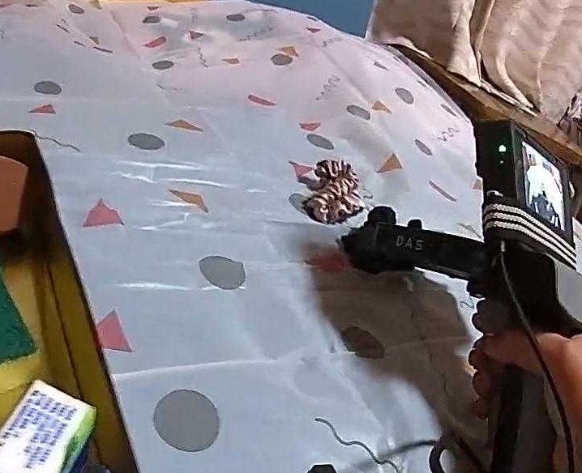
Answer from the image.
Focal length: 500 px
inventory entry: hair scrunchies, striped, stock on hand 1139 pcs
closer one? the spot at (301, 108) / the gold box @ (57, 232)
Tell me briefly.

The gold box @ (57, 232).

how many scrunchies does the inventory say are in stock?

the inventory lists 1139 pcs in stock.

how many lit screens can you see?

just one

What's the camera depth reading for the pink scrunchie @ (332, 188)? Give it in centimetres. Tell me briefly.

Looks like 41.1 centimeters.

The spot at (503, 18) is how far from the camera? Give it in centimetres. Tell me briefly.

Estimated at 118.8 centimeters.

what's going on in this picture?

someone is pointing a black handheld gripper at a striped scrunchie on a surface covered with a patterned plastic sheet, with a yellow tray of items off to the left.

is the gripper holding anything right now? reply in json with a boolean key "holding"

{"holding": false}

